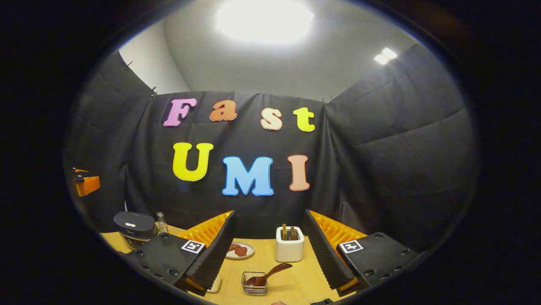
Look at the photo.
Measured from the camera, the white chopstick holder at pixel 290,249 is 0.44 m away.
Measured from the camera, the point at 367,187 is 0.72 m away.
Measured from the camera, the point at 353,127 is 0.92 m away.
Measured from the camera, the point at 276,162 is 1.07 m away.
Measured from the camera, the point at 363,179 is 0.77 m away.
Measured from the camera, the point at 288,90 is 2.94 m away.
